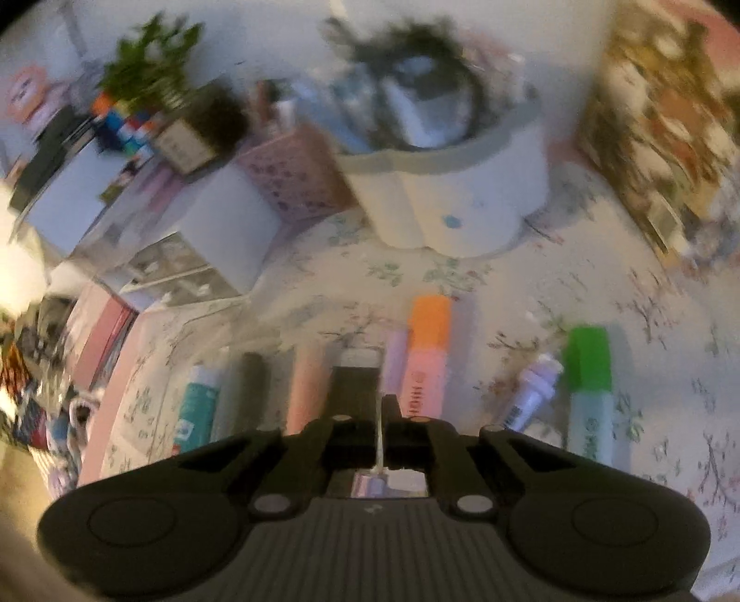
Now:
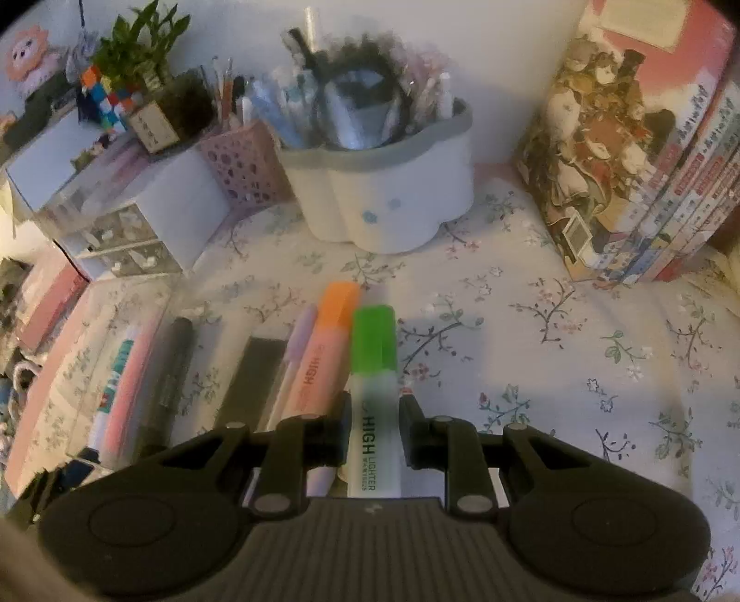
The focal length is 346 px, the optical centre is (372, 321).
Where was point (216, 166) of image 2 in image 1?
[260, 179]
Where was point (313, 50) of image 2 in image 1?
[359, 39]
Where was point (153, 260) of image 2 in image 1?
[206, 287]
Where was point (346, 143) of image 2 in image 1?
[415, 141]
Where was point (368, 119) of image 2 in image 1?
[436, 111]
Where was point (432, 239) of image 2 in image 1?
[515, 236]
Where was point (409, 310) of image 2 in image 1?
[507, 321]
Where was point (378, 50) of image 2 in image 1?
[433, 33]
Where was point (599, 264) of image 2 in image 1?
[690, 252]
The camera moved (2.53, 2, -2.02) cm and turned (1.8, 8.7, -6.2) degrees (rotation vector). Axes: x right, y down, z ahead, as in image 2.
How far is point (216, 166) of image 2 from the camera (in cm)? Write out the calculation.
In image 1: (260, 179)
Lens distortion: too large to triangulate
Depth ≈ 31.0 cm
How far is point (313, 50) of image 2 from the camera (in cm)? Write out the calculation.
In image 1: (359, 39)
Lens distortion: too large to triangulate
Depth ≈ 17.2 cm
